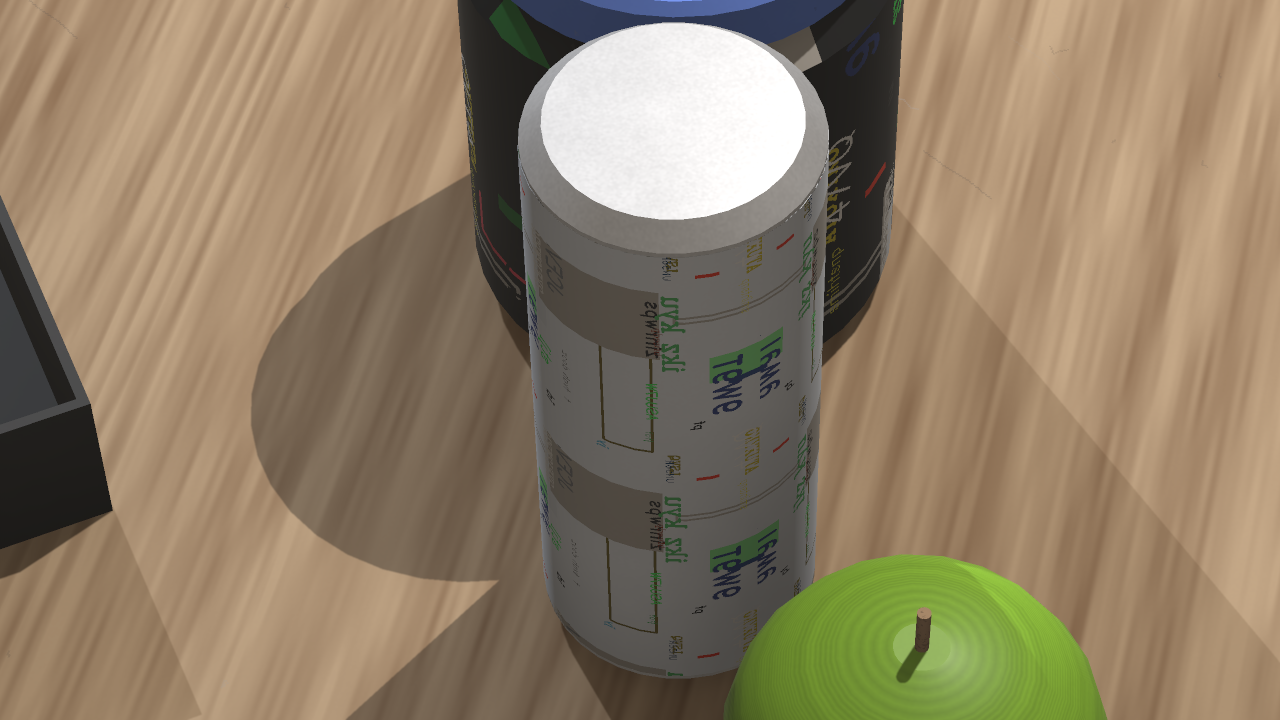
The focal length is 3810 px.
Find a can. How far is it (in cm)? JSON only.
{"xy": [675, 339], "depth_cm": 64.9}
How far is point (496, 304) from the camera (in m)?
0.794
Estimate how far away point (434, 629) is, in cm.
74.3
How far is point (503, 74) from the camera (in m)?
0.723
